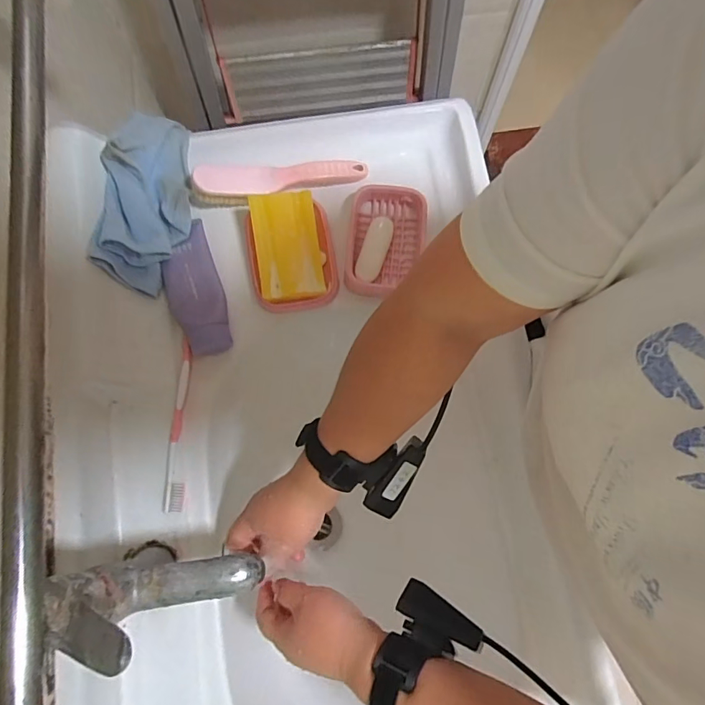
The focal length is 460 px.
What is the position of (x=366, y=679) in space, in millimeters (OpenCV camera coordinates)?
(10, 237, 336)

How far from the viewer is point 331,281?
0.525 metres

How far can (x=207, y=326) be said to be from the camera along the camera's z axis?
0.490 meters

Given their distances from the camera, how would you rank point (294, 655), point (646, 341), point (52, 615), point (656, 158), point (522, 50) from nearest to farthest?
point (656, 158) < point (646, 341) < point (52, 615) < point (294, 655) < point (522, 50)

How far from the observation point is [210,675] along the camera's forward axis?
455 mm

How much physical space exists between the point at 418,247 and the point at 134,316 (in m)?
0.322

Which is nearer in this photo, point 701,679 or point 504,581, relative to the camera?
point 701,679

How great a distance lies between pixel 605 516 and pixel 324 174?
1.457 ft

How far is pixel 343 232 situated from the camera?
0.536 meters

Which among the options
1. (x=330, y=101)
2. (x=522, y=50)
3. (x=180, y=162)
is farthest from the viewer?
(x=522, y=50)

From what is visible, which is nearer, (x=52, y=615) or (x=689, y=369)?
(x=689, y=369)

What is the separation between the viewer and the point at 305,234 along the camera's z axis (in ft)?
1.610

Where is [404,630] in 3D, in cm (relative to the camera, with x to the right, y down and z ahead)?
(4.2, 22.5, 37.5)

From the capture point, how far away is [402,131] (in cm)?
55.3

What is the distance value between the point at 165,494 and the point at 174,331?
17.2cm

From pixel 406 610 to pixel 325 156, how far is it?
48.6cm

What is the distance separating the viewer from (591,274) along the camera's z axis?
8.66 inches

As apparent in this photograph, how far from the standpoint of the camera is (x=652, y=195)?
172 mm

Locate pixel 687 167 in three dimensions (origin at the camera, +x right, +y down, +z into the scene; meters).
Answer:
(0.115, -0.064, 0.156)

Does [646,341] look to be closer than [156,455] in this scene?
Yes

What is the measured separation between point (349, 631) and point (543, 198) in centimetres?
33.8

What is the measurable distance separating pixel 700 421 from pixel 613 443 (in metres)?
0.043

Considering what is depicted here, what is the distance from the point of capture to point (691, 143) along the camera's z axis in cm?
15.2
